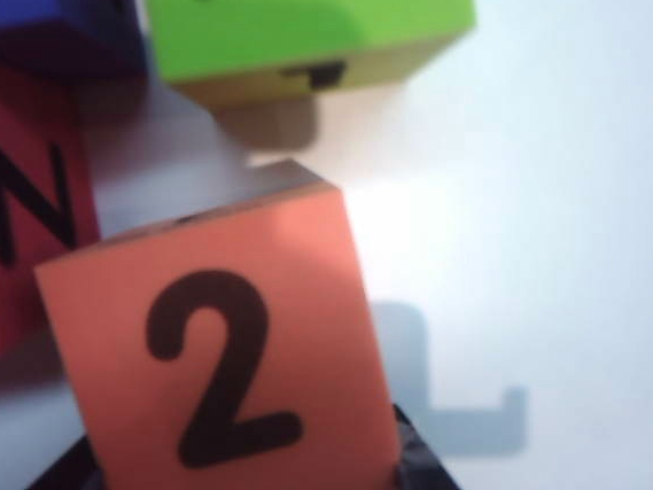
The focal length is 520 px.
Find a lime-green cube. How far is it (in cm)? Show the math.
Location: (259, 20)
Endpoints: (150, 23), (472, 23)
Apparent size = 472 − 150 = 322 px
True size ≈ 4.9 cm
Depth = focal length × true size / apparent size = 520 × 4.9 / 322 = 7.9 cm
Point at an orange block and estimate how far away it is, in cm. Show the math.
Location: (214, 329)
Endpoints: (81, 409), (372, 329)
Apparent size = √((372 − 81)² + (409 − 329)²) = 302 px
True size ≈ 4.8 cm
Depth = focal length × true size / apparent size = 520 × 4.8 / 302 = 8.3 cm
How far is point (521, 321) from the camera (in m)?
0.137
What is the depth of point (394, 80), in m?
0.127
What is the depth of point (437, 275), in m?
0.135
